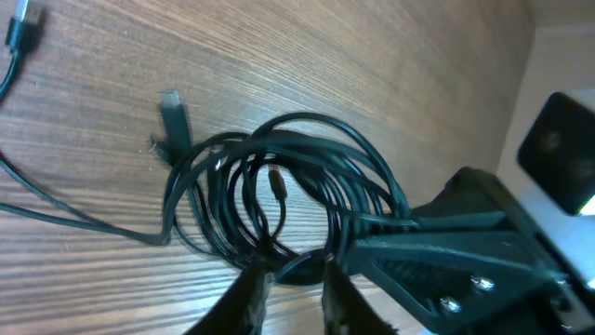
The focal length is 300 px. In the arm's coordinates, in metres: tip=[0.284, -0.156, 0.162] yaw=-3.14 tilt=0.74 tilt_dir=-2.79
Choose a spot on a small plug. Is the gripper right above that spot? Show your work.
Small plug: at (172, 108)
Where the gripper would land: (144, 171)
Gap right in the image ≈ 0.024 m
Gap up in the image ≈ 0.047 m
Image right, in the arm's axes = (cos(yaw), sin(yaw)) = (cos(-3.14), sin(-3.14)) = (-1.000, -0.002)
Image up, in the arm's axes = (-sin(yaw), cos(yaw)) = (0.002, -1.000)
Move = gap right × image right + gap up × image up = 0.024 × (-1.000, -0.002) + 0.047 × (0.002, -1.000) = (-0.024, -0.047) m
Goal = tip + move = (0.284, -0.156) + (-0.024, -0.047) = (0.260, -0.203) m
Length of the move = √((-0.024)² + (-0.047)²) = 0.053 m
Lined up (within 0.02 m)? 0.053 ≥ 0.02, so no
